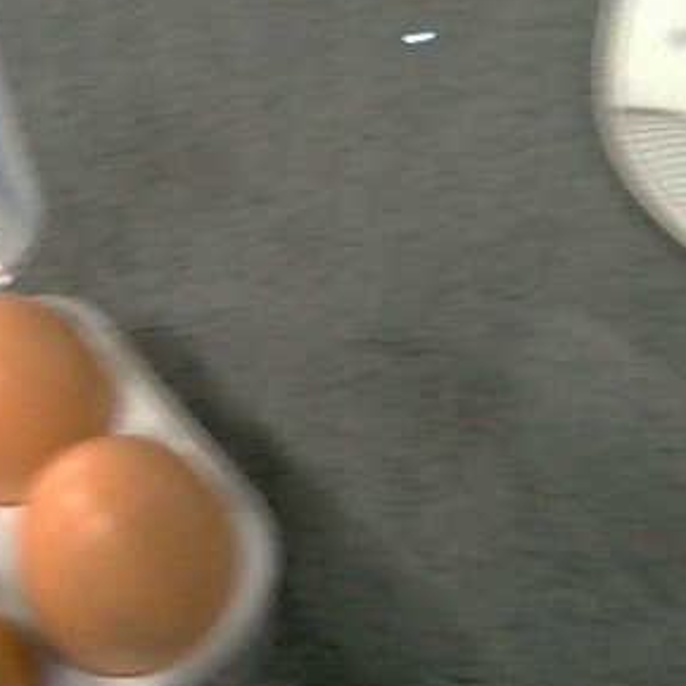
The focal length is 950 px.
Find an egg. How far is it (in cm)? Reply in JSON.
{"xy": [126, 535], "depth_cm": 16.9}
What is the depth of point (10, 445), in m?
0.198
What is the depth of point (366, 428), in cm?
24.3
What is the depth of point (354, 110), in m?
0.326
